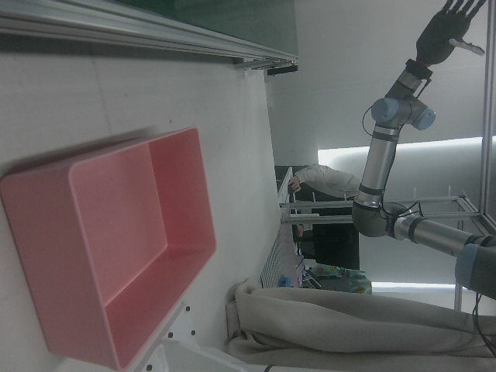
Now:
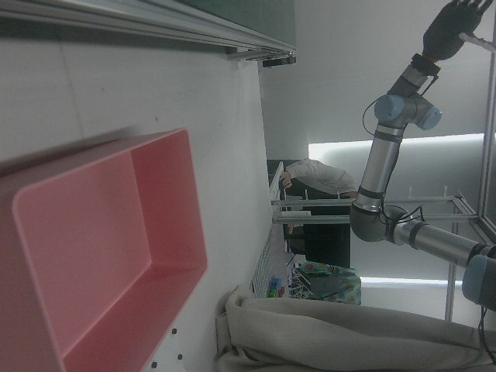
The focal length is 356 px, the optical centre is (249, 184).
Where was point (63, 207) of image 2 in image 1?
[96, 190]
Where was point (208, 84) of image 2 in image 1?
[217, 92]
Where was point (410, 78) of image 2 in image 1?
[405, 82]
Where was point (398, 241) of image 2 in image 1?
[399, 236]
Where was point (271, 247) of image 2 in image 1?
[280, 247]
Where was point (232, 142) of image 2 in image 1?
[240, 144]
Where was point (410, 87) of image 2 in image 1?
[406, 90]
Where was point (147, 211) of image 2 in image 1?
[164, 200]
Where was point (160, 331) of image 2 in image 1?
[176, 295]
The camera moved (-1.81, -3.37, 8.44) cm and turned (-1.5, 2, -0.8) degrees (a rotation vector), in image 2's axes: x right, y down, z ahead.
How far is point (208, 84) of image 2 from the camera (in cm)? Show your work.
In image 1: (217, 92)
Lens distortion: small
With the camera's turn undone = (217, 92) rotated by (1.5, -2, 0.8) degrees = (206, 81)
Parallax in y = 81 - 84 = -3 px, too small to triangulate
Estimated depth: about 93.8 cm
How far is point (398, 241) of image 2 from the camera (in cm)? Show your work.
In image 1: (399, 236)
Lens distortion: small
With the camera's turn undone = (399, 236) rotated by (1.5, -2, 0.8) degrees = (383, 228)
Parallax in x = 383 - 398 = -15 px
Pixels from centre = 383 - 249 = 134 px
Depth = (focal length * move right - pixels from centre * move ahead) / parallax = (356 * (-1.81) - 134 * 8.44) / (-15) = (-644.36 - 1130.96) / (-15) = -1775.32 / (-15) = 118.4 cm
